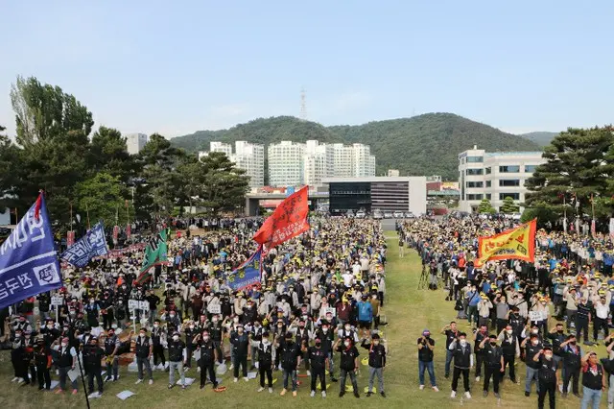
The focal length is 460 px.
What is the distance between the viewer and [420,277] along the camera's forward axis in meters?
23.1

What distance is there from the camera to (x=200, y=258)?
27828 mm

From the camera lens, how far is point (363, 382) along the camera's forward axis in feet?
35.1

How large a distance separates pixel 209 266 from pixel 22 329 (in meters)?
11.4

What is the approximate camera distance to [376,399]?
9727 mm

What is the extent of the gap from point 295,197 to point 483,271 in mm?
9075

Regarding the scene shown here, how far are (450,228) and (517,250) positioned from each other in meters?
25.4

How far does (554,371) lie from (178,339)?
7.75 metres

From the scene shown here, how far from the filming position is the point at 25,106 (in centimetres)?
3984

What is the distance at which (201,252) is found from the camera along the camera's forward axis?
1129 inches

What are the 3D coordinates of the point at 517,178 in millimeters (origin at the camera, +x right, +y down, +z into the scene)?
(33798, -4234, 74625)

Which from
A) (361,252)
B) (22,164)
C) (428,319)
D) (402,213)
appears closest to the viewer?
(428,319)

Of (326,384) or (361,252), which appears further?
(361,252)

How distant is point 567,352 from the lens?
9.62 meters

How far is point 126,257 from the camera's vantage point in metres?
24.8

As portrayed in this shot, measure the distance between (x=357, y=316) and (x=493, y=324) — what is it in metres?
4.48

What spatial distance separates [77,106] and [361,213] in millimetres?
45210

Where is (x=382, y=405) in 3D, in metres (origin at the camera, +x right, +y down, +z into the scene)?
(1.53, 4.09, 9.46)

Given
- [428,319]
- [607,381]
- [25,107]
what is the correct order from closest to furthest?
1. [607,381]
2. [428,319]
3. [25,107]

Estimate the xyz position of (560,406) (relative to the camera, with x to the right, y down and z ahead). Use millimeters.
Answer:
(5061, 4028, 9273)

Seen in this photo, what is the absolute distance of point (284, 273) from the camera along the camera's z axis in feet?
65.2

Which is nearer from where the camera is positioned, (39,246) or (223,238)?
(39,246)

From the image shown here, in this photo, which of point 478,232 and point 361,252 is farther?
point 478,232
